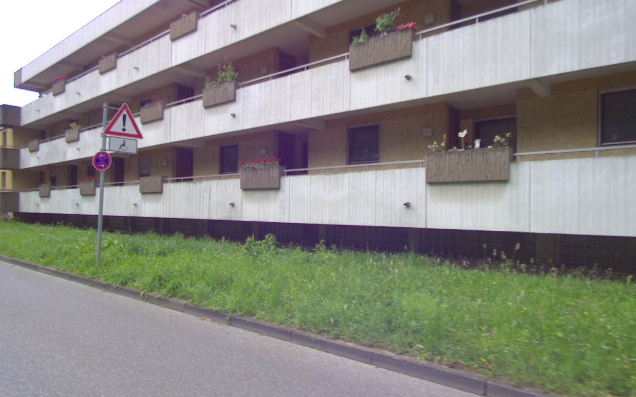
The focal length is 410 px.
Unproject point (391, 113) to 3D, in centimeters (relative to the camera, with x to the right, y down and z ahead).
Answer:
(193, -217, 1099)

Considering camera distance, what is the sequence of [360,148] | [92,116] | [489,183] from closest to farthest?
[489,183] < [360,148] < [92,116]

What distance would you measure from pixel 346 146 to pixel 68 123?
20.8 meters

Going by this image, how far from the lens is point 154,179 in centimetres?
1523

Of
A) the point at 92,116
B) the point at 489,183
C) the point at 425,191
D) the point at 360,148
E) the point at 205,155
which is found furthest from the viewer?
the point at 92,116

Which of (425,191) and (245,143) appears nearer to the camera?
(425,191)

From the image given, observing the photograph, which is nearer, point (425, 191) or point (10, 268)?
point (425, 191)

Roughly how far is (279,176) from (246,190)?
140cm

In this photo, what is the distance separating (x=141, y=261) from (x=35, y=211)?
2022 centimetres

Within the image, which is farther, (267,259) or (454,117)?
(454,117)

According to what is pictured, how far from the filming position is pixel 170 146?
679 inches

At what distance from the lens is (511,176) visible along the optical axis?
25.6 ft

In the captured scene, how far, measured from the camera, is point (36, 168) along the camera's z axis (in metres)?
26.1

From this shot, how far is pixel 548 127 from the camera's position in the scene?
883 centimetres

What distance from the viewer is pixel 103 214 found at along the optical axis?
1795cm

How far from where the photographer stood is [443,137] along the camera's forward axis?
10.2 metres

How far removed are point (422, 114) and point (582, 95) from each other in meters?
3.28

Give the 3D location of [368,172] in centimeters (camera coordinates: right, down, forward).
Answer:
(115, -59, 964)

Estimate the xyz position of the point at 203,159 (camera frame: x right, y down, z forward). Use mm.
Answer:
(-4517, -1495, 15900)

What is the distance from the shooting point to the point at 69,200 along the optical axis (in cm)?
2028

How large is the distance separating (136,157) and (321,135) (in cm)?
1099

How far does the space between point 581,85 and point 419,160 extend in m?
3.56

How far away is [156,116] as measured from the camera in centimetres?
1515
